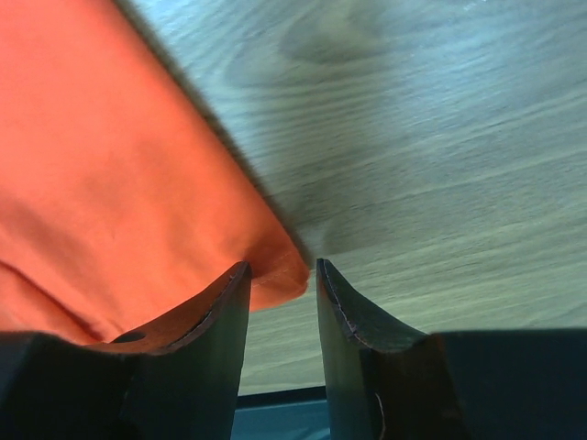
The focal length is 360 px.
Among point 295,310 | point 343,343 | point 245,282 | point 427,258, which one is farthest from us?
point 295,310

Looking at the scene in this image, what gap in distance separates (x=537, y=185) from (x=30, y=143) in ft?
0.61

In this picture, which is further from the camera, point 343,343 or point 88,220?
point 88,220

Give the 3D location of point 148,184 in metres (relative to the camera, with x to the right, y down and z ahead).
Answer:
(-0.057, -0.015, 0.140)

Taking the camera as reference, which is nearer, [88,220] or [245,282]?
[245,282]

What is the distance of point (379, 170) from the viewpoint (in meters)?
0.13

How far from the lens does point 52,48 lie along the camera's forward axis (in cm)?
11.1

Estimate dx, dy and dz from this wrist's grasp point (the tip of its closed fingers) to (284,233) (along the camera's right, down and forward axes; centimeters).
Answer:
(0.1, -1.5, -0.1)

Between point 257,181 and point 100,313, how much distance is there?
113 millimetres

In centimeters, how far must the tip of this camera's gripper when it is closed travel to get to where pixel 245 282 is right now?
2.3

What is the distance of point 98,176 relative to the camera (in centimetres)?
14.0

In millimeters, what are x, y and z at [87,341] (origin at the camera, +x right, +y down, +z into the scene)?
(-112, 64, 194)

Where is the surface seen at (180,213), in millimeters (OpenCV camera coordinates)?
(-46, -4, 145)

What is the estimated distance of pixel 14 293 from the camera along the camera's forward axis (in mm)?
180

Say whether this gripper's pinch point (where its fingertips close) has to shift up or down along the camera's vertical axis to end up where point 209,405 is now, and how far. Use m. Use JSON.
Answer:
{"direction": "down", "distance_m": 0.021}

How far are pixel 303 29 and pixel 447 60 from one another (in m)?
0.04

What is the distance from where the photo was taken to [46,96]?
0.398ft

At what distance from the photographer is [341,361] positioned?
68mm

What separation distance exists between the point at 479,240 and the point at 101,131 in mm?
149

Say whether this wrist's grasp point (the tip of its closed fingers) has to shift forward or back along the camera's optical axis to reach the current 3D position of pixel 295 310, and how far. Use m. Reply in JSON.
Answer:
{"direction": "forward", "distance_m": 0.034}

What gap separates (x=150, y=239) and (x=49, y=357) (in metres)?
0.13

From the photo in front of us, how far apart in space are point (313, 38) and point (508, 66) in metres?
0.06

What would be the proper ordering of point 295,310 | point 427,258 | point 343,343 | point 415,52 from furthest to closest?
1. point 295,310
2. point 427,258
3. point 415,52
4. point 343,343

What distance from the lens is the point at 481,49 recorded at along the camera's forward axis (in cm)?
10.2

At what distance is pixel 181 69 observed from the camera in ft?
0.37

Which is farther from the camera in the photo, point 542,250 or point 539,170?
point 542,250

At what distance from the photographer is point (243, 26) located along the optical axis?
104 millimetres
